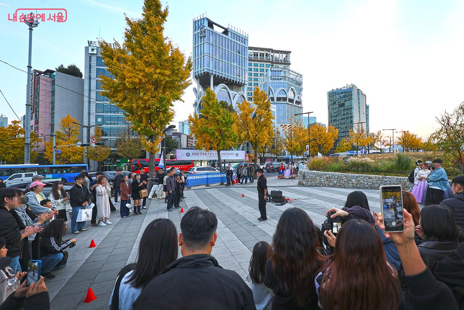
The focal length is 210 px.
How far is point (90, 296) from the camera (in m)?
3.426
